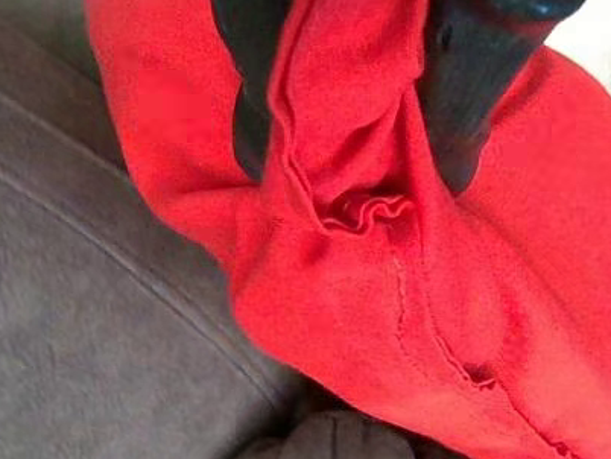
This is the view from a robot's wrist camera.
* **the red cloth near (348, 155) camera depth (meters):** 0.063
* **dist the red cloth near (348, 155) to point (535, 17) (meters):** 0.023
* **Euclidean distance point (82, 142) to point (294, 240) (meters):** 0.185
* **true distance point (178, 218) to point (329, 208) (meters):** 0.068
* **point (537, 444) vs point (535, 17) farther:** point (537, 444)
